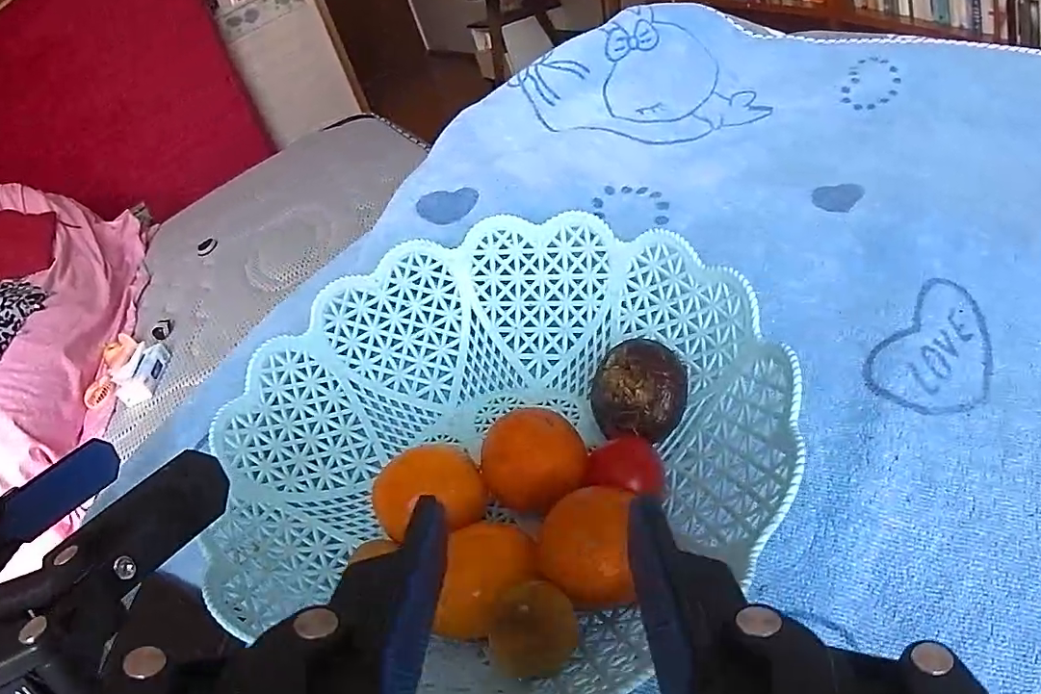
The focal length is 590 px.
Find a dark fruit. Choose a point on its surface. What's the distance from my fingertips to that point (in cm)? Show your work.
Where the fingertips would meet: pixel (541, 521), depth ≈ 12.9 cm
Dark fruit: pixel (640, 377), depth ≈ 21.3 cm
Ahead = object depth - fingertip depth = 21.3 - 12.9 = 8.4 cm
Right of the fingertips ≈ 3.7 cm
Down from the fingertips ≈ -3.0 cm
Straight-line distance = √(ahead² + right² + down²) = √(8.4² + 3.7² + (-3.0)²) = 9.7 cm
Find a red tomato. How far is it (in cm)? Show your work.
Position in the image: (630, 464)
Edge pixels: (590, 455), (662, 470)
Apparent size = √((662 - 590)² + (470 - 455)²) = 74 px
Actual size ≈ 2.6 cm
Depth = focal length × actual size / apparent size = 590 × 2.6 / 74 = 20.7 cm
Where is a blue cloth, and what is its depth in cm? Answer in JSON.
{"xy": [1026, 273], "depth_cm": 21.8}
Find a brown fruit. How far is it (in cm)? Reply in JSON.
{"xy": [533, 633], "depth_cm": 15.0}
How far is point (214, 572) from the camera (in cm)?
16.9
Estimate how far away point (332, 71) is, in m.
3.17
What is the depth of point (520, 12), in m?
2.76
